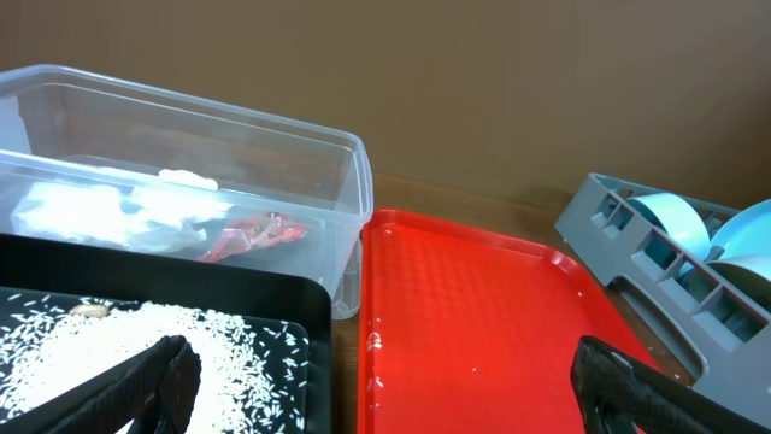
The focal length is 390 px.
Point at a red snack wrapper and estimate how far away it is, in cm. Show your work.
Location: (269, 229)
Edges: (245, 218), (254, 249)
Size in pixels = √((254 - 245)² + (249 - 218)²) = 32 px
True size ≈ 2.5 cm
Distance from the camera = focal length · true size / size in pixels = 390 · 2.5 / 32 = 30.5 cm
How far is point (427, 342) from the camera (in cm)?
34.1
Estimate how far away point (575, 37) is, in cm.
56.1
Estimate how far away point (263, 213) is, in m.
0.279
